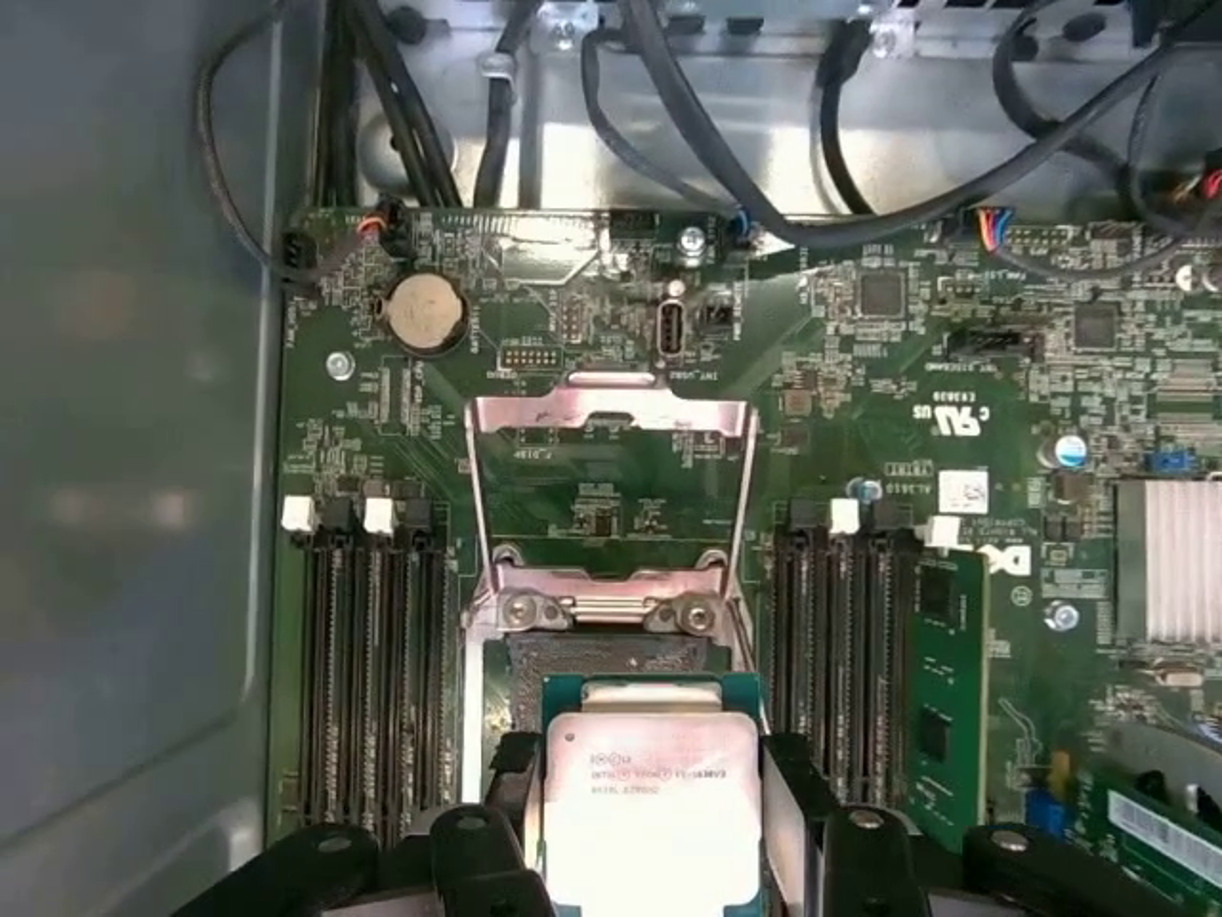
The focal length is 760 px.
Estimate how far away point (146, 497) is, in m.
0.152
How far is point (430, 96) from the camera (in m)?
0.225
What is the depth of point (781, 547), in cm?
20.0
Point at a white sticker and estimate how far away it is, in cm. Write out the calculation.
Location: (961, 488)
Endpoints: (938, 492), (988, 492)
Size in pixels = 988 - 938 = 50 px
Real size: about 1.3 cm
Distance = focal length * real size / size in pixels = 760 * 1.3 / 50 = 19.8 cm
